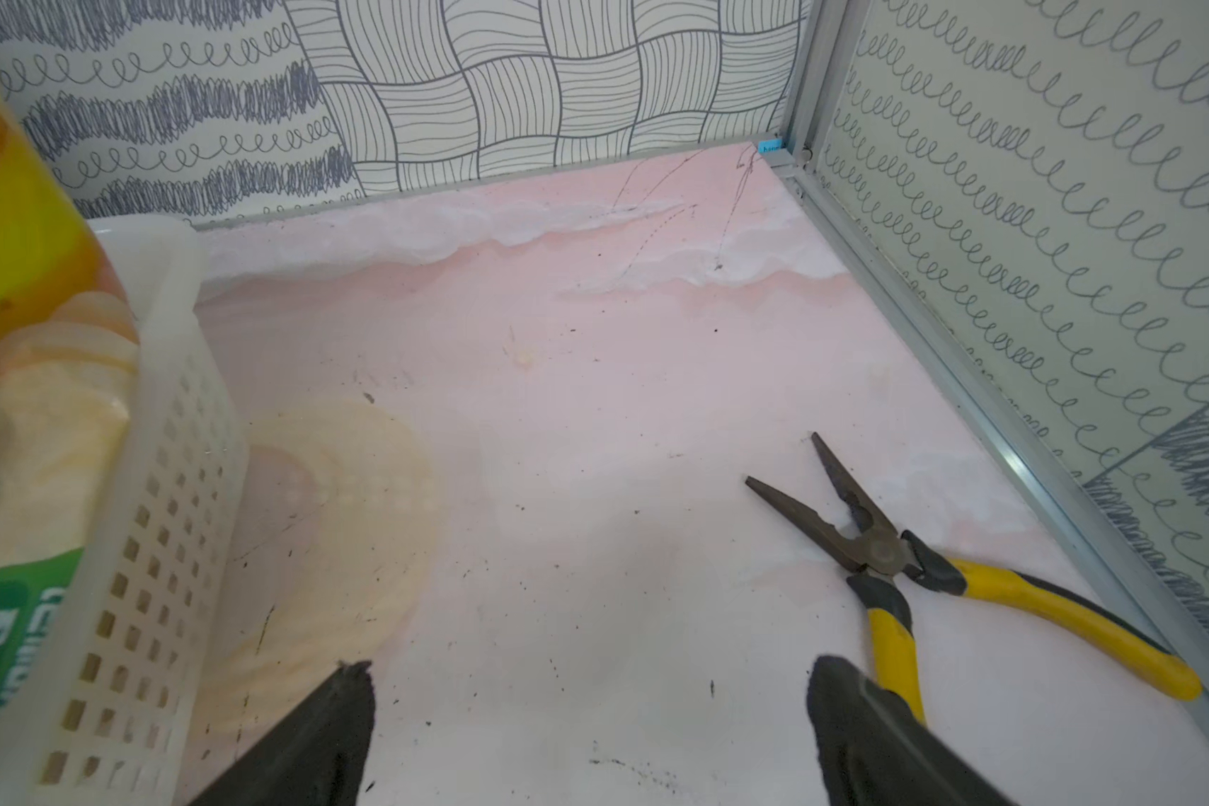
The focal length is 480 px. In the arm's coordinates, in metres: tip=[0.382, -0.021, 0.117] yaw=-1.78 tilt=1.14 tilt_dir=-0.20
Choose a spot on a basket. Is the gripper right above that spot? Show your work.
Basket: pixel (66, 776)
Where the gripper would land: (597, 747)
Offset right in the picture: about -0.130 m
Offset up in the picture: about -0.012 m
Picture right, in the arm's axes = (cos(yaw), sin(yaw)) = (cos(-1.78), sin(-1.78)) = (-0.208, -0.978)
Picture up, in the arm's axes = (-sin(yaw), cos(yaw)) = (0.978, -0.208)
Move = offset right * picture right + offset up * picture up = -0.130 * (-0.208, -0.978) + (-0.012) * (0.978, -0.208) = (0.015, 0.130) m
New position = tip + move = (0.382, -0.021) + (0.015, 0.130) = (0.397, 0.109) m
Distance to move = sqrt(0.015^2 + 0.130^2) = 0.131 m
Lined up (within 0.02 m)? 0.131 >= 0.02, so no
